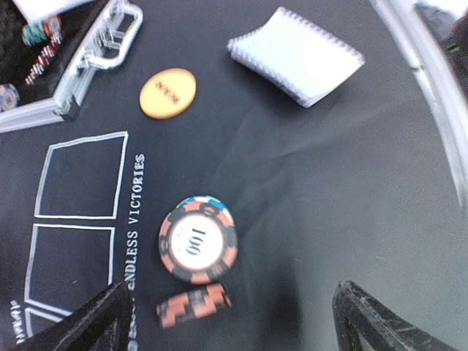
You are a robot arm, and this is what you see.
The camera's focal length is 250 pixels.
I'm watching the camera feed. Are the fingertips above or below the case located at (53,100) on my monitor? below
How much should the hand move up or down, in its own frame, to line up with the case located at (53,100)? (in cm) up: 7 centimetres
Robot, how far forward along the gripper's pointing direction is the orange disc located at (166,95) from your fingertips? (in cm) approx. 14 centimetres
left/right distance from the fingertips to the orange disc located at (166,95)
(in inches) left: 2 inches
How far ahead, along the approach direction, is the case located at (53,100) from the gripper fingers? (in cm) approx. 13 centimetres
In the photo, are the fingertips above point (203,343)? yes
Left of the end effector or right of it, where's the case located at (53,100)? left
